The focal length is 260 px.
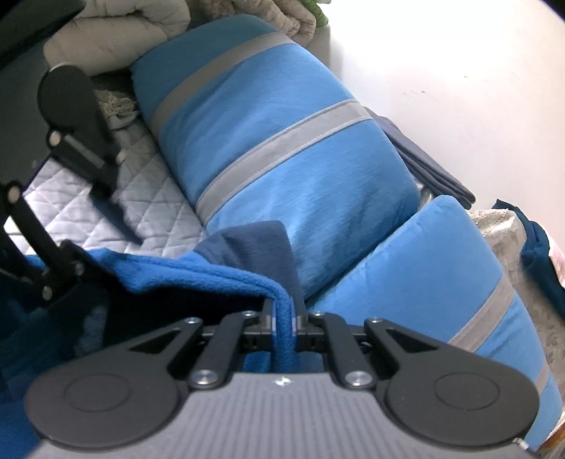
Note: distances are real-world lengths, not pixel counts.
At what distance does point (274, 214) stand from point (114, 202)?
217mm

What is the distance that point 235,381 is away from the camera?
5.6 centimetres

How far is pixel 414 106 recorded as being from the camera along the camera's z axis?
58.8 cm

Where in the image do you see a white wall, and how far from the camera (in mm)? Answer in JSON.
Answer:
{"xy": [459, 64], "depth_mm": 500}

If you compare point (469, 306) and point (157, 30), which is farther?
point (157, 30)

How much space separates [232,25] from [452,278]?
59.7 centimetres

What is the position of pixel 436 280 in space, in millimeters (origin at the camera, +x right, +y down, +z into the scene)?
(208, 57, 297)

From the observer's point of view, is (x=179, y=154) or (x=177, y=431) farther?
(x=179, y=154)

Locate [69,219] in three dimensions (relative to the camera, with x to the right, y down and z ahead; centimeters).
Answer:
(-21.2, -1.9, 19.8)

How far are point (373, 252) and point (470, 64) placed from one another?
0.71 m

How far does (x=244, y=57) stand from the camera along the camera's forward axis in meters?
0.37

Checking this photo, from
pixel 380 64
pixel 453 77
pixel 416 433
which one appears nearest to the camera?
pixel 416 433

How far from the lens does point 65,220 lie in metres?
0.19

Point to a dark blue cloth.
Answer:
[540, 254]

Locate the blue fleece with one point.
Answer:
[198,272]

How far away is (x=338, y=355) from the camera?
0.221 feet

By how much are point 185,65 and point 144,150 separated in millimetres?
175

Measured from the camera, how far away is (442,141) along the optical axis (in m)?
0.56

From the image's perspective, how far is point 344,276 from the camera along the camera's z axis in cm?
34.8

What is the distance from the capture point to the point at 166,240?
1.010 ft

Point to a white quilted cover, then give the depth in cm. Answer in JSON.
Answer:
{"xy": [141, 198], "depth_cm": 31.6}
